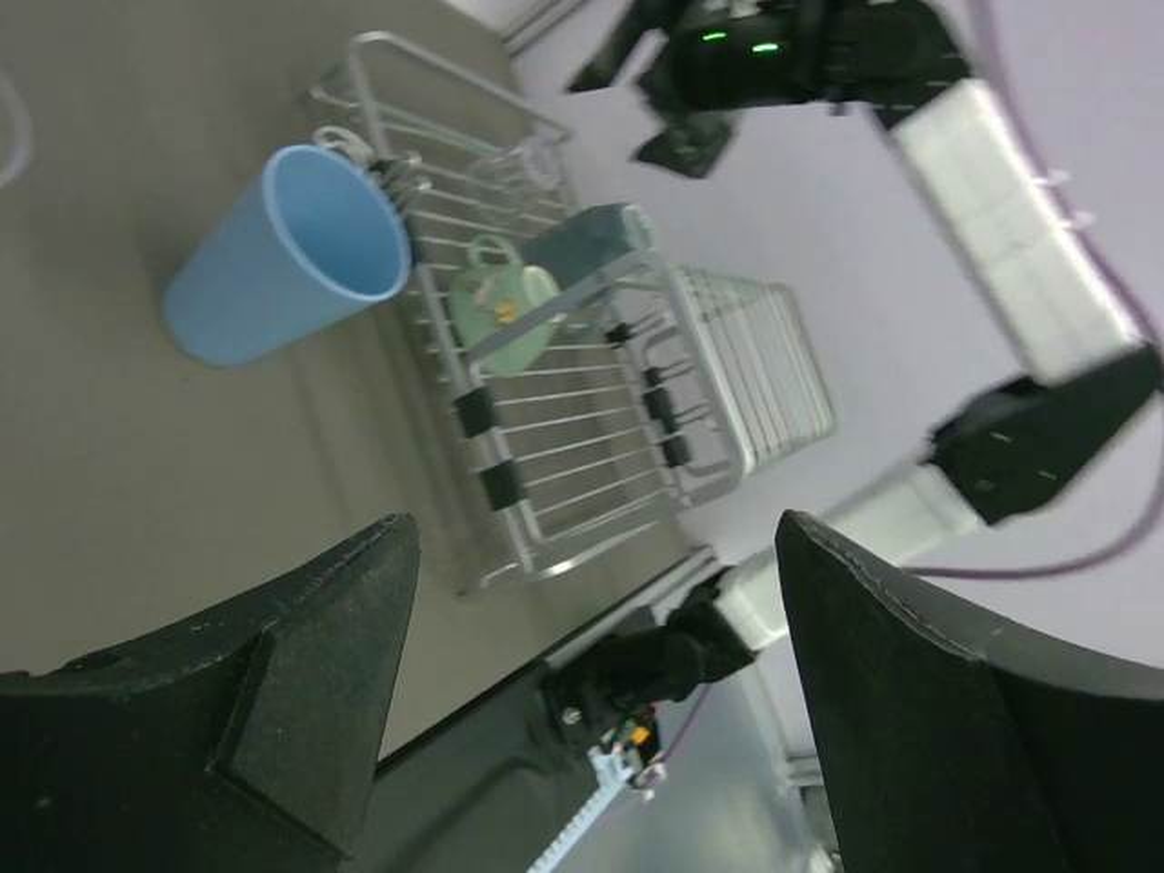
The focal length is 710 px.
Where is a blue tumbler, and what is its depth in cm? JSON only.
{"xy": [297, 282], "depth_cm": 34.8}
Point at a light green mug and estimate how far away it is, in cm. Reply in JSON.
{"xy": [491, 295], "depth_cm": 55.1}
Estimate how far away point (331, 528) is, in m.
0.46
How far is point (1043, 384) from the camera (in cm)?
41.4
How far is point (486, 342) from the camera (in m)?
0.49
